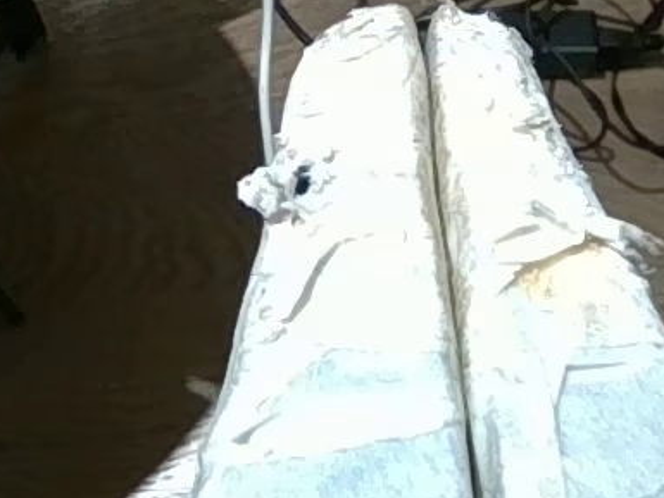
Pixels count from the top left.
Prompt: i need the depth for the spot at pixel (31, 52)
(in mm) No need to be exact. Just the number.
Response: 838

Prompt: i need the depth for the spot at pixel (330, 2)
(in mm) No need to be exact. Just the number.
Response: 840

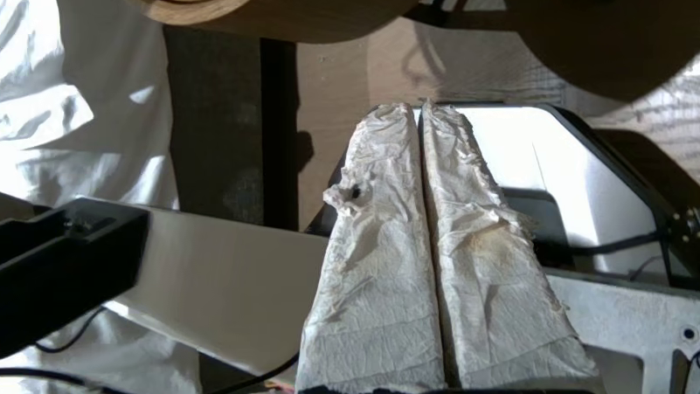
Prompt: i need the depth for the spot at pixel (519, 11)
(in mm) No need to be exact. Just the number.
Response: 849

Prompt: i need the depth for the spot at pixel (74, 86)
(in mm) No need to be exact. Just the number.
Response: 822

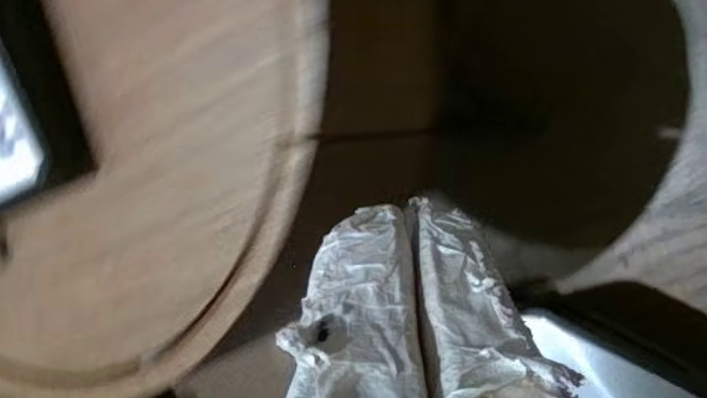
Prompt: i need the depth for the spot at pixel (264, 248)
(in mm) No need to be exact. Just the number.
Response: 375

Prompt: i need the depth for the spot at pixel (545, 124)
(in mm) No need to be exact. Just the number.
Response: 897

